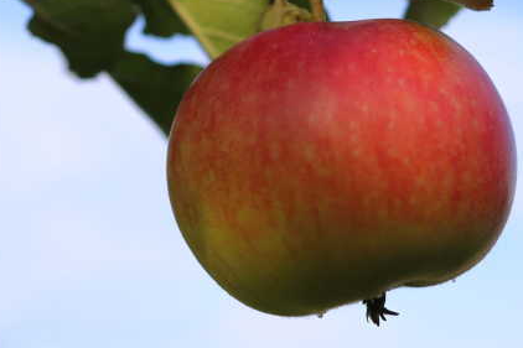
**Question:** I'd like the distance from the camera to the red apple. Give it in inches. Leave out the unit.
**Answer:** 13.9

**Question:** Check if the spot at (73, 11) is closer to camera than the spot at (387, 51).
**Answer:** nope

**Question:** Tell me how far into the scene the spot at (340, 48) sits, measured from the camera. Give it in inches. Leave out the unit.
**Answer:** 14.4

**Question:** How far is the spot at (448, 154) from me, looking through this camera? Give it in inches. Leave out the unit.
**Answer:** 14.1

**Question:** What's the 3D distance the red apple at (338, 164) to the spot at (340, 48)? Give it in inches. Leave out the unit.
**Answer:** 1.1

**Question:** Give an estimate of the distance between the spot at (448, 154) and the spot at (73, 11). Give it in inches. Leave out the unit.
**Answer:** 5.2

